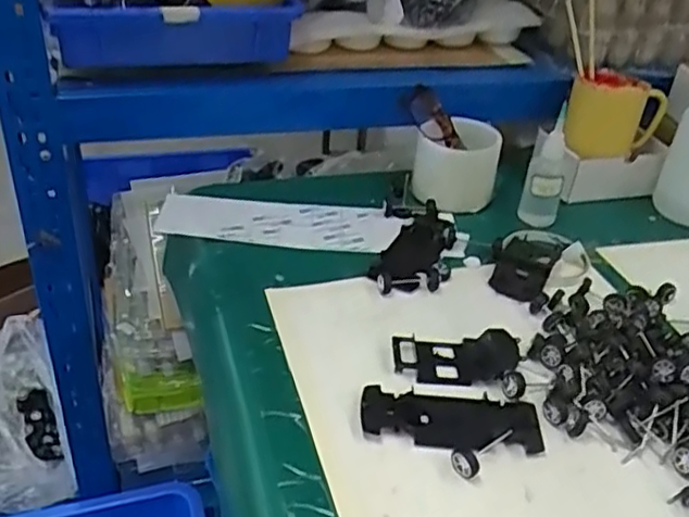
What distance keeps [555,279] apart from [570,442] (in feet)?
0.631

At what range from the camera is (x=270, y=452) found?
0.467 metres

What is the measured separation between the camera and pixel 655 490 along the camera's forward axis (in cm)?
46.4

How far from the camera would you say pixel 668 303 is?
61.9 centimetres

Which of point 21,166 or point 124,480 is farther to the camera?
point 124,480

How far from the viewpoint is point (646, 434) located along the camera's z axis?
1.608 ft

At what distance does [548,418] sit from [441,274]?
177 millimetres

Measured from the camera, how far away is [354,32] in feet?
2.618

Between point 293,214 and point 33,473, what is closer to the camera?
point 293,214

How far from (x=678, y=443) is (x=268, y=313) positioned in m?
0.318

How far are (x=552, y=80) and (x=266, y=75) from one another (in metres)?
0.333

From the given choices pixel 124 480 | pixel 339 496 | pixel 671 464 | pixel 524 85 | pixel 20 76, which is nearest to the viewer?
pixel 339 496

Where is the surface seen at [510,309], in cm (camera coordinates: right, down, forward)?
(14.5, 4.4, 61.1)

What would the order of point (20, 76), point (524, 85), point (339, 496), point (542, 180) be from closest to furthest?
point (339, 496)
point (20, 76)
point (542, 180)
point (524, 85)

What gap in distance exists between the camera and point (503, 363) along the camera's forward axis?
53.2 centimetres

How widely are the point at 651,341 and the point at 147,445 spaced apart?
689mm

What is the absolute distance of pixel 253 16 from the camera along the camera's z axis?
2.266 feet

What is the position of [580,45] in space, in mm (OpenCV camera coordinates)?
(265, -239, 783)

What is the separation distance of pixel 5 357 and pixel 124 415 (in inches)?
14.43

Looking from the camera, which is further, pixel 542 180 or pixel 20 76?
pixel 542 180

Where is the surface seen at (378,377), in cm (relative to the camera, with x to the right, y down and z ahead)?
(2.6, 9.0, 53.1)

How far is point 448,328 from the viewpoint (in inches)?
22.53

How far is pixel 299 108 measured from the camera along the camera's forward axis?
775 mm
